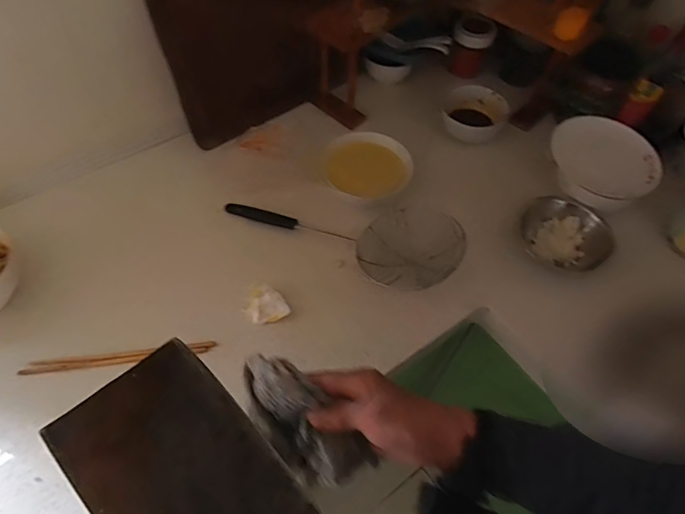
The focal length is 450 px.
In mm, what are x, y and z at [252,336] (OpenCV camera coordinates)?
(-126, 110, 631)

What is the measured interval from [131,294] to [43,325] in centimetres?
12.2

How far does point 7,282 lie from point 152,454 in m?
0.440

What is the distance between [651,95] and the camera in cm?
75.4

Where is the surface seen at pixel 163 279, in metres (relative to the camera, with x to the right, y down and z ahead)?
(-0.275, 0.034, 0.697)

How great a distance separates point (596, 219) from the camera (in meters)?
0.718

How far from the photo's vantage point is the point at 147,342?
2.074ft

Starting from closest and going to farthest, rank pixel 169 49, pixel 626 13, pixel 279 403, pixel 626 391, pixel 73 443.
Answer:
pixel 73 443
pixel 279 403
pixel 626 391
pixel 169 49
pixel 626 13

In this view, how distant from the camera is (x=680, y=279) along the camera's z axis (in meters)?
0.654

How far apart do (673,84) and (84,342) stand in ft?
3.197

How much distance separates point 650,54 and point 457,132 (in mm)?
315

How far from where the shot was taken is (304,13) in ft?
2.388

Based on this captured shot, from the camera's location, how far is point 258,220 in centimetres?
73.8

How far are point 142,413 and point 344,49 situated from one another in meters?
0.663

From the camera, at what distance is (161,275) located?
2.301 feet

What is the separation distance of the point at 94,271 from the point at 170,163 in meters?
0.232

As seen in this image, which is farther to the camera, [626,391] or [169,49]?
[169,49]

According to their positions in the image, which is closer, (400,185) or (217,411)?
(217,411)

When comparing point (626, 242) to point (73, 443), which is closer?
point (73, 443)

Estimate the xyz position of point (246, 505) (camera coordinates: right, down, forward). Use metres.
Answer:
(-0.067, 0.172, 0.315)

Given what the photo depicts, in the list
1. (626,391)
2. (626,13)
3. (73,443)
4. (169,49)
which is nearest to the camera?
(73,443)

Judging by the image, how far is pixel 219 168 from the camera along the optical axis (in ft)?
2.544

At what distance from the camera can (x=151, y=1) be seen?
0.630m
